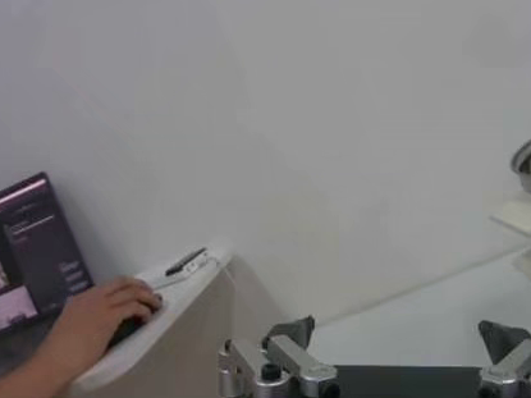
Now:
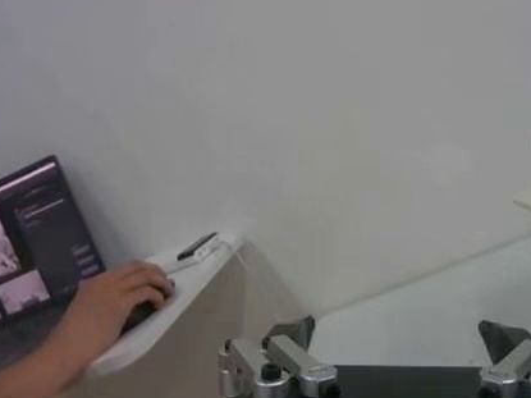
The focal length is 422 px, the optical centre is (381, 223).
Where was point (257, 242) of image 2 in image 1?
[246, 258]
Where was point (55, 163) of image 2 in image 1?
[46, 179]
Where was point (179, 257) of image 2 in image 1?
[167, 273]
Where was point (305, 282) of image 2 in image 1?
[293, 297]
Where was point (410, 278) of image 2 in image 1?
[396, 293]
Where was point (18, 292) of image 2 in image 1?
[5, 308]
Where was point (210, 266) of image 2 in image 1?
[198, 282]
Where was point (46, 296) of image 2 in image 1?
[33, 312]
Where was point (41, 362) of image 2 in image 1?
[26, 378]
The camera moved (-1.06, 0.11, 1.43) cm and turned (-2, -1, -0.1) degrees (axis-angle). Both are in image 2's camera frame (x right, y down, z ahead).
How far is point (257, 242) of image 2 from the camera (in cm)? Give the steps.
Match in image 1: (246, 258)
Lens distortion: small
With the camera's turn undone = (246, 258) rotated by (2, 1, 0.1) degrees = (254, 243)
Disparity in x = 254 − 257 = -3 px, too small to triangulate
Depth ≈ 75.4 cm
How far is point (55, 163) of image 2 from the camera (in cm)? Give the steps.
Match in image 1: (46, 179)
Lens distortion: too large to triangulate
Depth ≈ 70.0 cm
